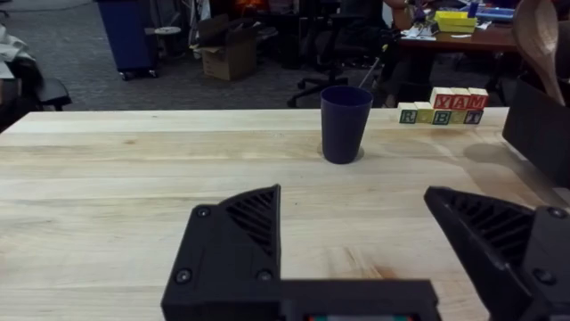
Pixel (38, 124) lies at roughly sixty-three centimetres from the camera.
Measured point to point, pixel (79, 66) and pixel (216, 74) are one hundred twenty-nine centimetres apart.
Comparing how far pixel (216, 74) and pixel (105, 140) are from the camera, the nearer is pixel (105, 140).
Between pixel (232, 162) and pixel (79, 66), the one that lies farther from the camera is pixel (79, 66).
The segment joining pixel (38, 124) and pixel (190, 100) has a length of one hundred seventy-six centimetres.
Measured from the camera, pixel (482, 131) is fifty-nine centimetres away.
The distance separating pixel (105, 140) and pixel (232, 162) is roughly twenty-four centimetres.
